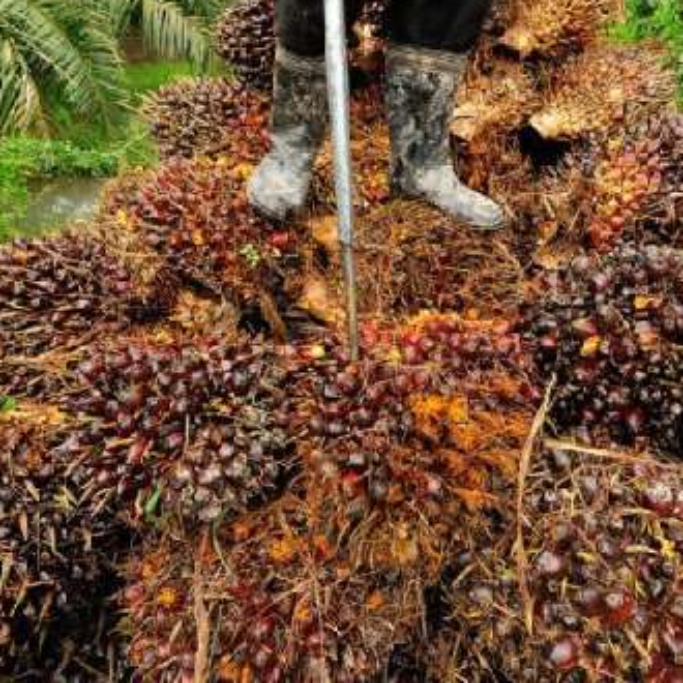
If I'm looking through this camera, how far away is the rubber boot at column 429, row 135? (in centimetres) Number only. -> 116.1
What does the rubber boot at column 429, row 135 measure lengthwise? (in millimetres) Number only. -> 313
